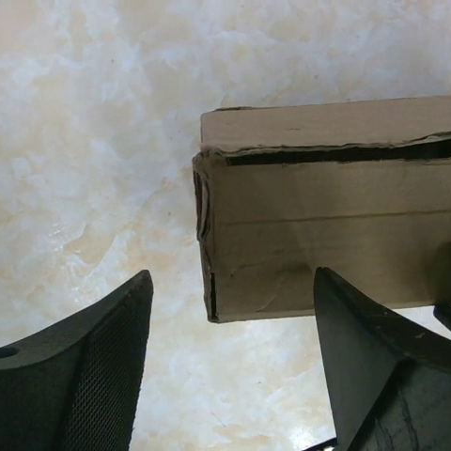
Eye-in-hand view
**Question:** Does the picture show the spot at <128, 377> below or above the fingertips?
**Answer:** Below

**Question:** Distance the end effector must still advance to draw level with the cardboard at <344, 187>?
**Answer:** 2.6 cm

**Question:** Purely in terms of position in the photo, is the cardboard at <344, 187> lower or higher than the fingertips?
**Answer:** Higher

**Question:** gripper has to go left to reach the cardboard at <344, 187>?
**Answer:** Nope

